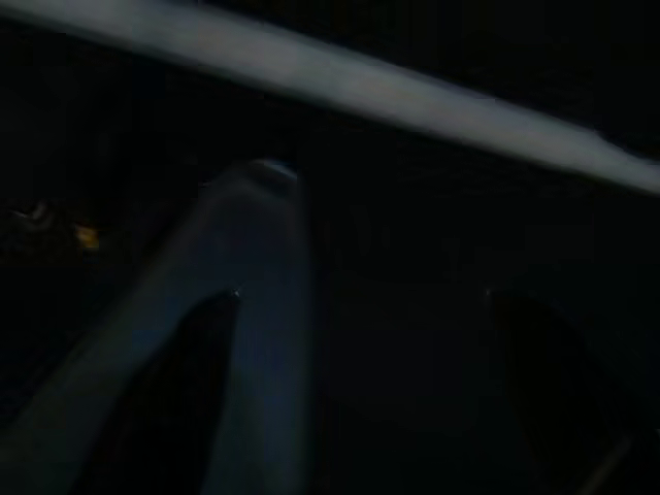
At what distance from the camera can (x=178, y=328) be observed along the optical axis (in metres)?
0.084

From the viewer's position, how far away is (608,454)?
0.063 meters
